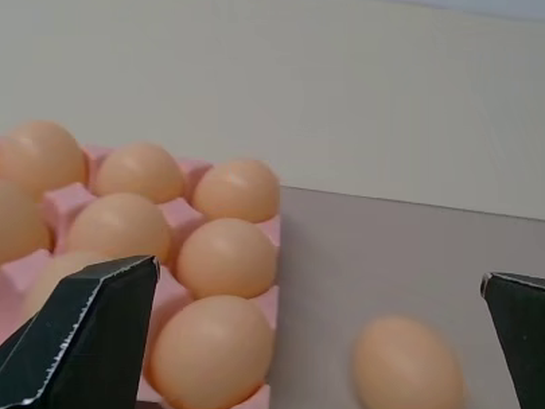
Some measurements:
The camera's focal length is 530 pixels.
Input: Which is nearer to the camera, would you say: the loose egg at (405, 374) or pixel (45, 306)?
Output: I'd say pixel (45, 306).
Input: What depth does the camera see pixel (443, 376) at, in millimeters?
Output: 185 mm.
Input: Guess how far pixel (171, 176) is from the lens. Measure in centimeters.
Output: About 25.6 cm.
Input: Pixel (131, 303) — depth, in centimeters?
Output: Roughly 8.3 cm from the viewpoint.
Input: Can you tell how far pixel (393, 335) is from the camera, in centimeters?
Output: Around 19.8 cm.
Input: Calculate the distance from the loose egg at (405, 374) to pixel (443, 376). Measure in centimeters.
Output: They're about 1.4 cm apart.
